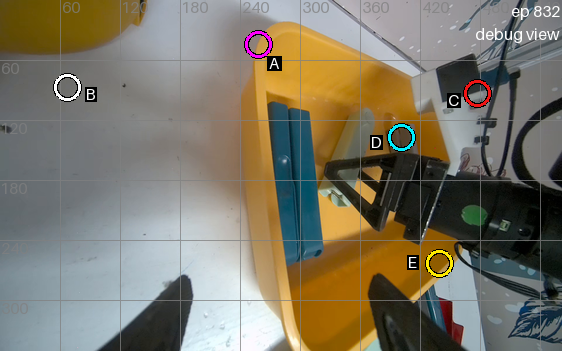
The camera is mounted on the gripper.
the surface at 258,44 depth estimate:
0.14 meters
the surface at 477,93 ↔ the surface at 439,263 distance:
0.20 meters
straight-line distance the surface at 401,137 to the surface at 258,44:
0.29 meters
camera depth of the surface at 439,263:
0.26 meters
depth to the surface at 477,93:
0.16 meters
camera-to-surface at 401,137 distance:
0.33 meters
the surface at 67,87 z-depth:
0.13 meters
